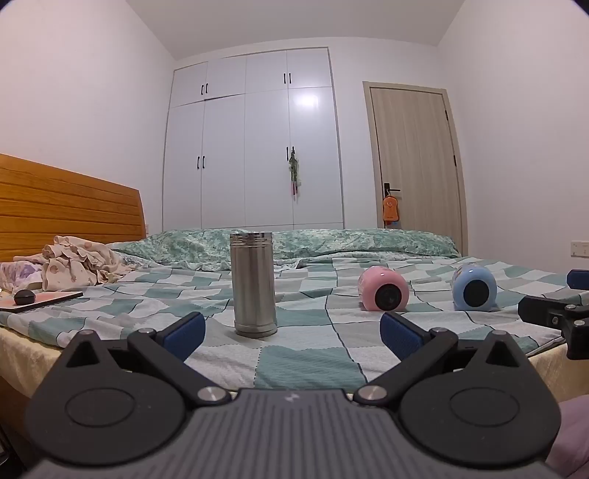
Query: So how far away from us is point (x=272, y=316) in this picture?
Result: Point (x=272, y=316) sits 0.4 m from the camera.
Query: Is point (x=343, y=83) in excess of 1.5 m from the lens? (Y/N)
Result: Y
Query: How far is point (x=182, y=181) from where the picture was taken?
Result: Point (x=182, y=181) sits 2.5 m from the camera.
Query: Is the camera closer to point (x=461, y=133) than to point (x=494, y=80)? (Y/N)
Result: N
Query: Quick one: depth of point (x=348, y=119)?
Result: The scene depth at point (x=348, y=119) is 2.4 m.
